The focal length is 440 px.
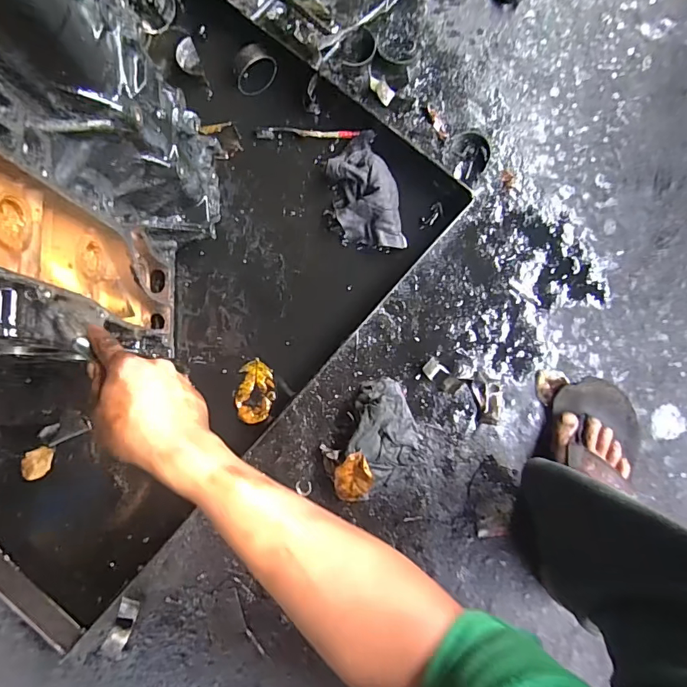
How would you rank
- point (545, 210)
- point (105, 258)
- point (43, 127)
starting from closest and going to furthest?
point (43, 127) → point (105, 258) → point (545, 210)

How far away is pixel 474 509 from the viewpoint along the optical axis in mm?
620

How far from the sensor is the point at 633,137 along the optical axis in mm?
677

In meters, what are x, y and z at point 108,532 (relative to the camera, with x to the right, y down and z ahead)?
(-0.335, 0.269, 0.625)

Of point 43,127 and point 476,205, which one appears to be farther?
point 476,205

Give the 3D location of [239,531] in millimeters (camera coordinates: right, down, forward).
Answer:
(-71, 128, 298)

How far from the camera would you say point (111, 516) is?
2.055 ft

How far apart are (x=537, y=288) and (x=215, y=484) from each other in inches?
21.31

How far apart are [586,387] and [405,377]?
244 mm

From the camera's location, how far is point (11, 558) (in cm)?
62.6

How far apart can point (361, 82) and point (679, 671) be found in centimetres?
74.9

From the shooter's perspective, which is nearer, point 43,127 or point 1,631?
point 43,127

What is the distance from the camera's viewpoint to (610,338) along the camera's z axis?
64.5cm

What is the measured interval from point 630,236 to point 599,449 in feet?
1.080

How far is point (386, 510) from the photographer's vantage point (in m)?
0.623

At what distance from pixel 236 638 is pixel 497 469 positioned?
1.432 ft

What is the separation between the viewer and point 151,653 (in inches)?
24.17

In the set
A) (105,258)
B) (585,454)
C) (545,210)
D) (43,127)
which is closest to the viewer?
(43,127)

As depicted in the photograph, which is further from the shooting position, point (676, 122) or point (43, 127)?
point (676, 122)

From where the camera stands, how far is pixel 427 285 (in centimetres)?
65.1

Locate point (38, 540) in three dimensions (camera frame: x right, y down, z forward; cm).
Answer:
(-43.7, 28.2, 62.7)

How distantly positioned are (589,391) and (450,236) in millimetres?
292

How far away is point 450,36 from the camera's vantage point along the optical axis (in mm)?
695
